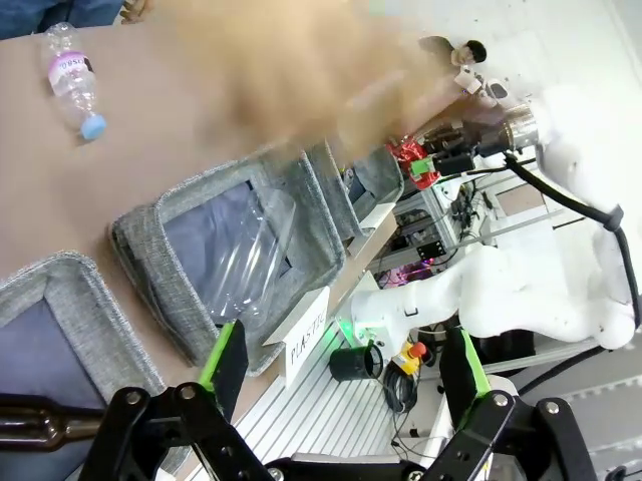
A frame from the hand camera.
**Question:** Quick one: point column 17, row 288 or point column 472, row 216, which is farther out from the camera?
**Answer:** Point column 472, row 216

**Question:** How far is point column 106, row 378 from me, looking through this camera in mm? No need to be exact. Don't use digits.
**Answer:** Three hundred thirteen millimetres

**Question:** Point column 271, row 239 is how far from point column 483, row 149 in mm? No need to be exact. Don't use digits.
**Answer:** Three hundred eighty-two millimetres

